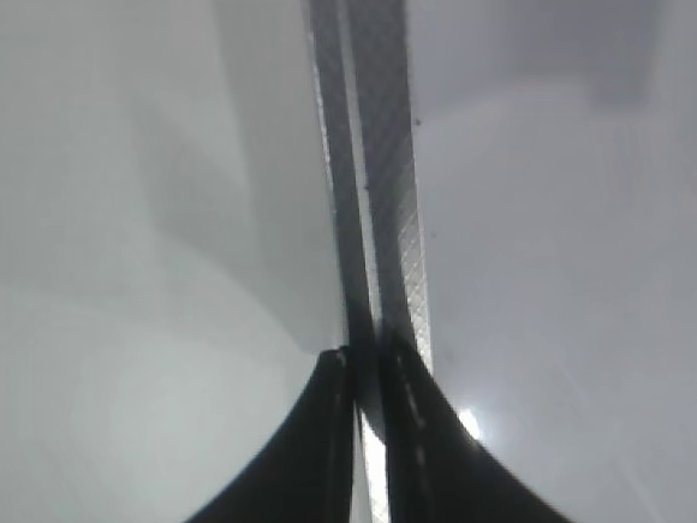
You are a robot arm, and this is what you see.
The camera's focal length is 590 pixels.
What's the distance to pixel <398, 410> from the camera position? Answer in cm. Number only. 9.5
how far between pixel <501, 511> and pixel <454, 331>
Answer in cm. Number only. 5.6
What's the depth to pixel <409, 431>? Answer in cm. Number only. 8.8
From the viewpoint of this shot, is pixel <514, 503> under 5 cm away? nope
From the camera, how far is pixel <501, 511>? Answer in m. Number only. 0.068
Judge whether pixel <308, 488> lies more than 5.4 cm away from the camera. yep
